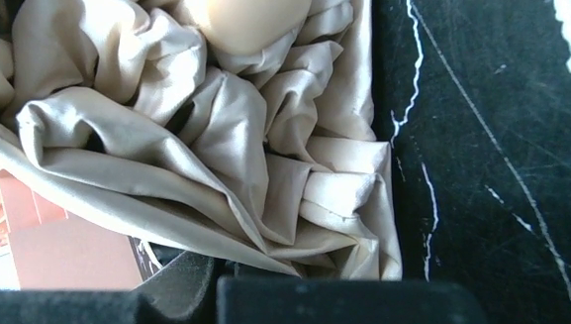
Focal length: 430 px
1. Length of the straight line joining the spot at (47,185) and the spot at (179,115), in millimeters?
roughly 30 millimetres
2. Work out how far the spot at (526,323) is from the camera's viewpoint. (Unit: millimeters)
roughly 76 millimetres
3. distance camera the spot at (179,115)
(Unit: millimeters)
roughly 90 millimetres
4. 100 millimetres — is the spot at (47,185) closer than that to the camera?
yes
5. Please report the distance between the lens and the spot at (103,77). (Unit: millimeters)
roughly 87 millimetres
